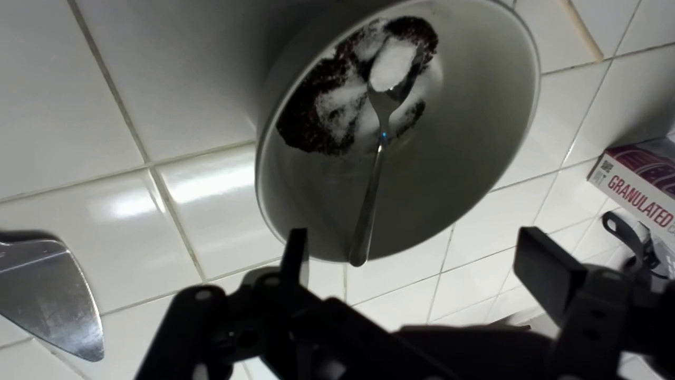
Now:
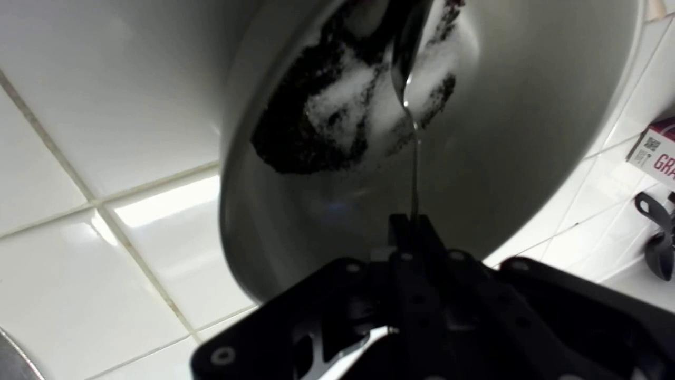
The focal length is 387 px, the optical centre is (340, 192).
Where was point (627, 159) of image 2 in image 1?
[588, 178]
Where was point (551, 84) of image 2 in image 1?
[485, 106]
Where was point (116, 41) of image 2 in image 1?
[180, 56]
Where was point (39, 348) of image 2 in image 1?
[92, 274]
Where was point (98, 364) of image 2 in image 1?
[131, 297]
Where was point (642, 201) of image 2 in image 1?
[609, 220]
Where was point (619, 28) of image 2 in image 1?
[518, 70]
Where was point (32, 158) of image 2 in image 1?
[114, 128]
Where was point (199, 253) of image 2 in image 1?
[216, 214]
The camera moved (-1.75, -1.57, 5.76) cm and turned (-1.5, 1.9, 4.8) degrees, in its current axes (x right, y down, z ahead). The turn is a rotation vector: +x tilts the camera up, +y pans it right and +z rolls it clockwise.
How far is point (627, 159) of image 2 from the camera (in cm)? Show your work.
Match in image 1: (588, 178)
Lens distortion: small
Without the rotation = (588, 178) rotated by (1.5, -1.9, -4.8) degrees = (568, 148)
Shift in x = 568 − 627 = -59 px
Pixels from centre = 568 − 340 = 228 px
Depth = (focal length × move right − pixels from centre × move ahead) / shift = (387 × (-1.75) − 228 × 5.76) / (-59) = (-677.25 − 1313.28) / (-59) = -1990.53 / (-59) = 33.7 cm
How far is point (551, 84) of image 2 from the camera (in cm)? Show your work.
Match in image 1: (485, 106)
Lens distortion: small
Without the rotation = (485, 106) rotated by (1.5, -1.9, -4.8) degrees = (463, 85)
Shift in x = 463 − 551 = -88 px
Pixels from centre = 463 − 340 = 123 px
Depth = (focal length × move right − pixels from centre × move ahead) / shift = (387 × (-1.75) − 123 × 5.76) / (-88) = (-677.25 − 708.48) / (-88) = -1385.73 / (-88) = 15.7 cm
